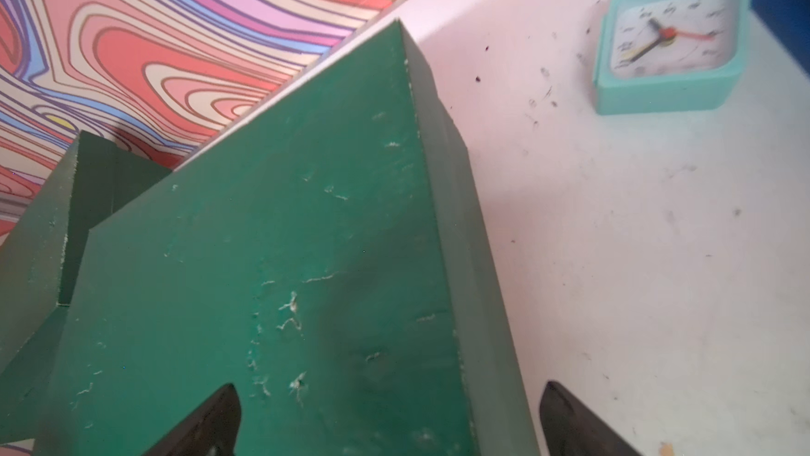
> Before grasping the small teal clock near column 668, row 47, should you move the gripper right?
Yes.
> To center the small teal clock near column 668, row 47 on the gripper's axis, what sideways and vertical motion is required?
6 inches right and 4 inches up.
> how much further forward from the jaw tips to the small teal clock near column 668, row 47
Around 5 inches.
